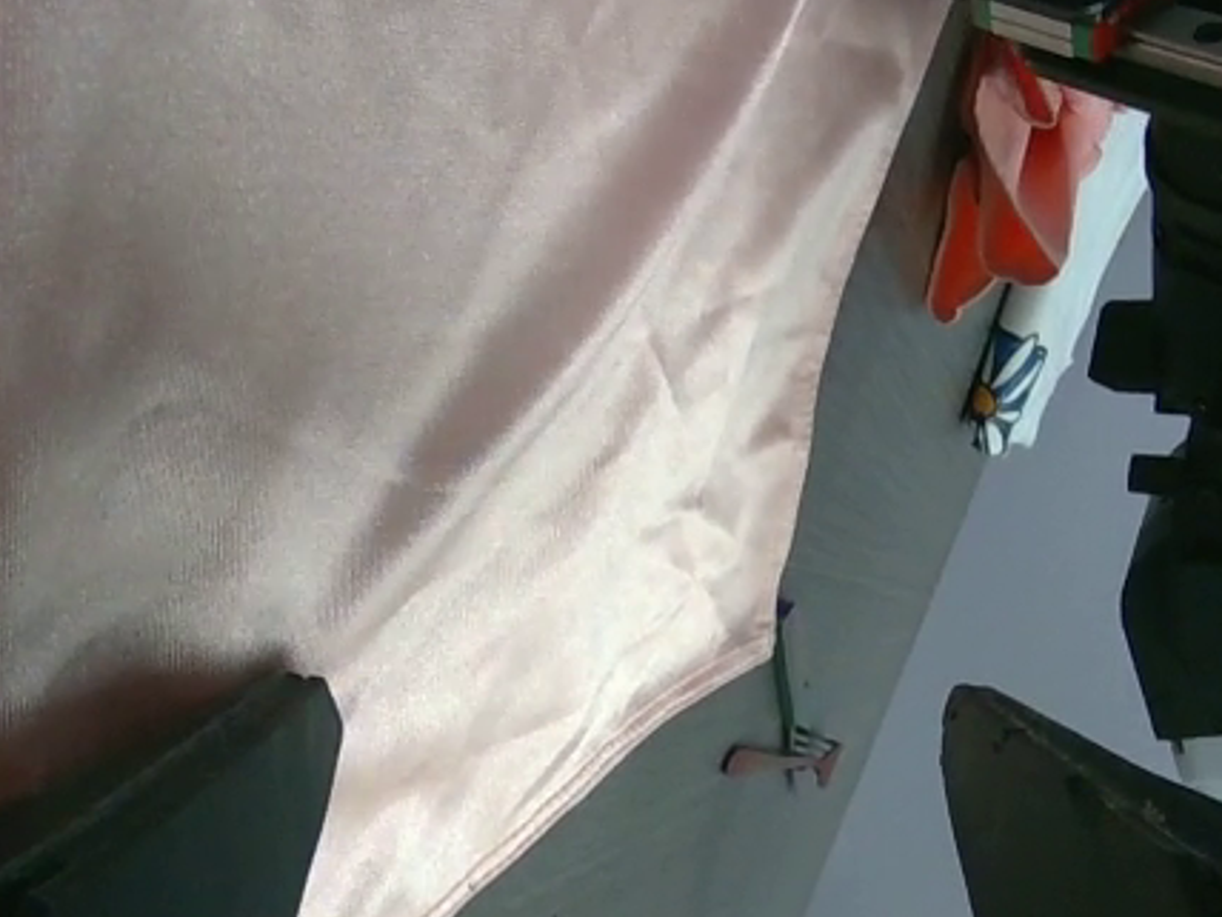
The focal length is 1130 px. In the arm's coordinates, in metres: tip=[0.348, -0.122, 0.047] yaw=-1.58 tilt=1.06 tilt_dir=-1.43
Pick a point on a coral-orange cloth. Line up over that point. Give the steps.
Coral-orange cloth: at (1037, 132)
Where the gripper would land: (391, 602)
Offset right in the picture ≈ 0.299 m
Offset up in the picture ≈ -0.029 m (measured parallel to the ground, though from here the point appears above the landing spot)
Picture right, in the arm's axes = (cos(yaw), sin(yaw)) = (cos(-1.58), sin(-1.58)) = (-0.009, -1.000)
Picture up, in the arm's axes = (-sin(yaw), cos(yaw)) = (1.000, -0.009)
Move = offset right × picture right + offset up × picture up = 0.299 × (-0.009, -1.000) + (-0.029) × (1.000, -0.009) = (-0.032, -0.299) m
Target = tip + move = (0.348, -0.122) + (-0.032, -0.299) = (0.316, -0.421) m
Distance to move = √((-0.032)² + (-0.299)²) = 0.301 m
Lined up before moving (within 0.02 m)? 0.301 ≥ 0.02, so no
